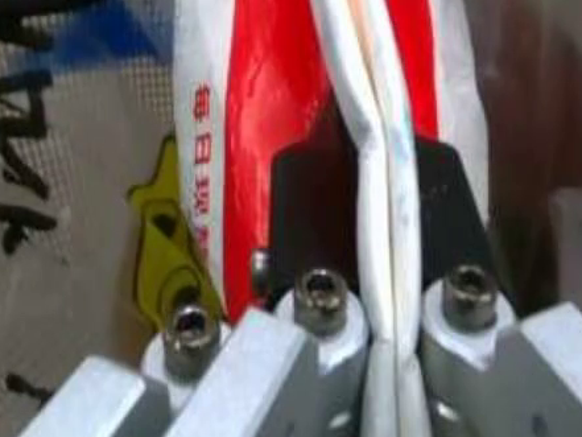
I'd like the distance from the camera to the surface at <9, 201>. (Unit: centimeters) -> about 22.1 centimeters
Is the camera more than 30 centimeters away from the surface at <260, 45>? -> no
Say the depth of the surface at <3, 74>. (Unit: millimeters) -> about 212 millimeters
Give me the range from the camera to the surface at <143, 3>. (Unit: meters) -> about 0.227 meters
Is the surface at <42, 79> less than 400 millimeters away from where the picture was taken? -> yes
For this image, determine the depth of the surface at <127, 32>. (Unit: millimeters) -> about 229 millimeters
